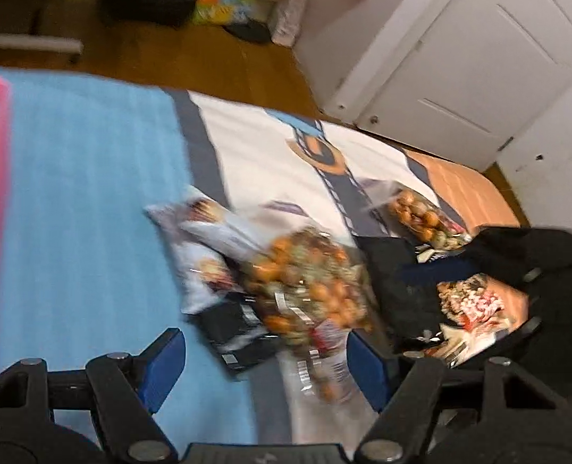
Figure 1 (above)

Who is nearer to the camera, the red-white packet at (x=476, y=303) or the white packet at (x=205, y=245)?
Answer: the white packet
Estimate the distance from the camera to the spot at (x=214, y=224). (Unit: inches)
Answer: 11.3 in
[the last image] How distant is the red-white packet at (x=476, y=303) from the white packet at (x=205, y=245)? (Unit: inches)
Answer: 10.5 in
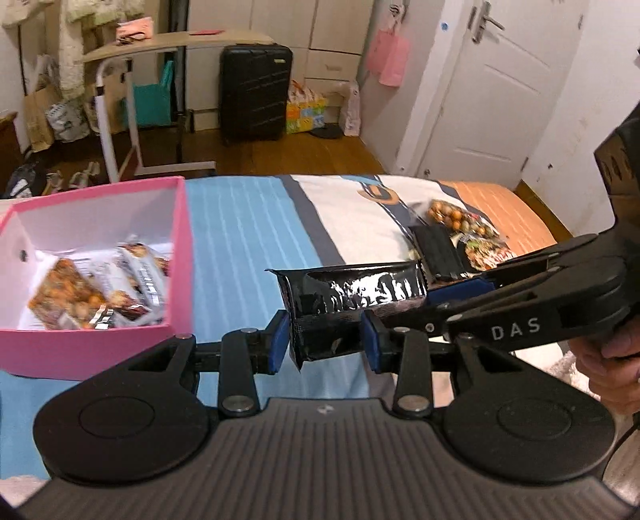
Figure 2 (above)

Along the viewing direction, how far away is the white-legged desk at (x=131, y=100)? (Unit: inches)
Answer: 35.2 in
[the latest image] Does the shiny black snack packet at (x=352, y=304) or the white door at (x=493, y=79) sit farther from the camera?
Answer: the white door
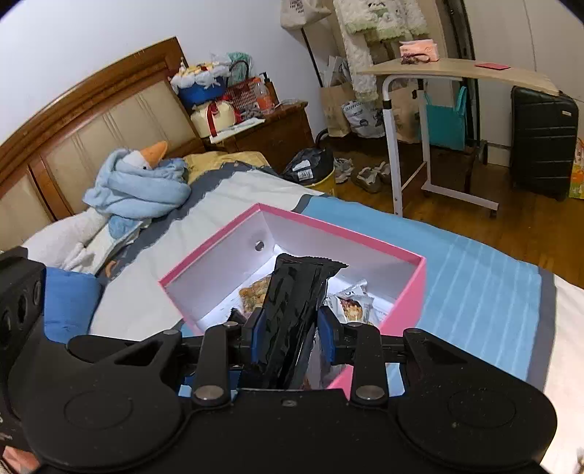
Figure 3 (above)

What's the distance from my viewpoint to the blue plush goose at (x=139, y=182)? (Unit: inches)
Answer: 28.2 in
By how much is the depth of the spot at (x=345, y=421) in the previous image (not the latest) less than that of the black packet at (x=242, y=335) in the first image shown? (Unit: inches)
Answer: 9.0 in
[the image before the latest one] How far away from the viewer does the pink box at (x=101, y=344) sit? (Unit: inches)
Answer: 7.2 in
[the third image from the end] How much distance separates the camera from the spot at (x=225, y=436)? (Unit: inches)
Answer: 9.6 in
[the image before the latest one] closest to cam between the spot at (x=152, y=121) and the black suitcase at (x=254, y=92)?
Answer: the spot at (x=152, y=121)
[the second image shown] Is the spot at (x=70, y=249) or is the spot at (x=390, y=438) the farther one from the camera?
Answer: the spot at (x=70, y=249)
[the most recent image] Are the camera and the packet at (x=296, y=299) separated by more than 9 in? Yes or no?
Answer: no
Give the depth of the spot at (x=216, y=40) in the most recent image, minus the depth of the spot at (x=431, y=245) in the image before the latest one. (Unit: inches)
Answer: 24.7 in
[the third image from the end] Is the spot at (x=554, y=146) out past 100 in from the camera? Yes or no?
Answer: no
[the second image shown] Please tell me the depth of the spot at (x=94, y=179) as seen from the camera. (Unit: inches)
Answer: 41.7 in
